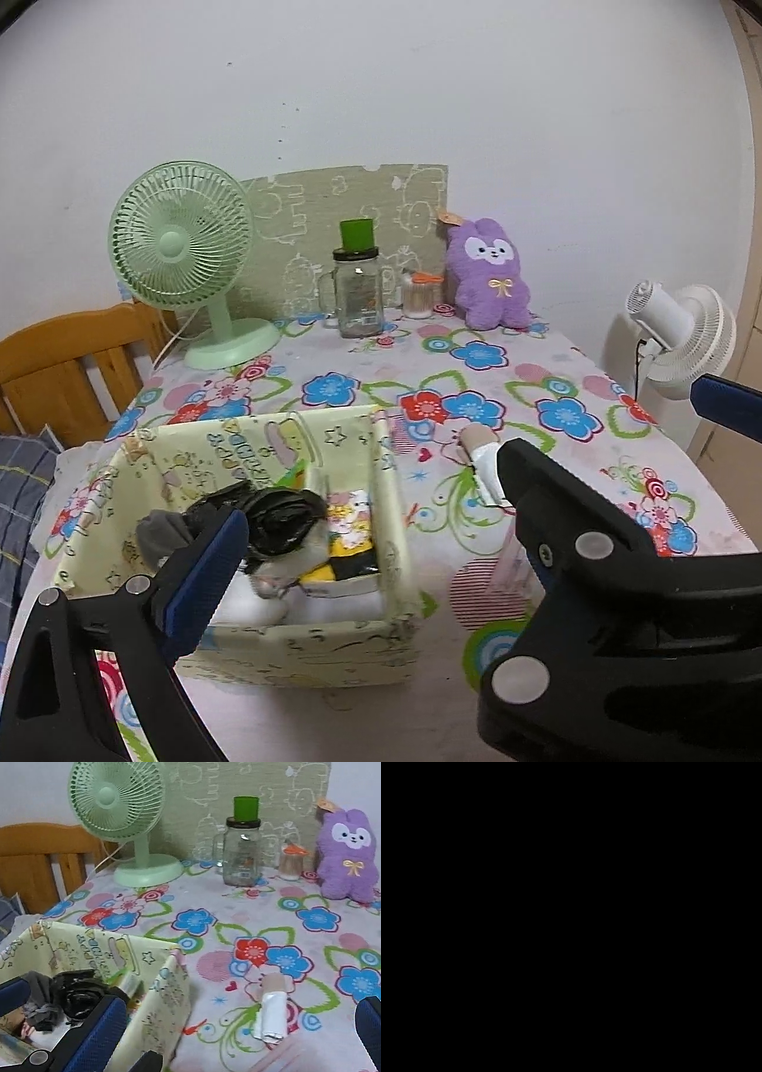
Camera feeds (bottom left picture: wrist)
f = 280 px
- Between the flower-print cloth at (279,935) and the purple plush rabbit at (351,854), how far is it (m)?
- Around 0.250 m.
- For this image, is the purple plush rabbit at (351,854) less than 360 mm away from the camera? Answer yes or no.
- No.
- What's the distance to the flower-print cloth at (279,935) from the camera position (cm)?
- Around 42.7 cm.
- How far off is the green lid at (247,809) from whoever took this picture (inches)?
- Around 20.1 in.
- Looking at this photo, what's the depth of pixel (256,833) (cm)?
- Around 53.2 cm.
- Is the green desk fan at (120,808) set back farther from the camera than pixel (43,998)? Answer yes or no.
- Yes.
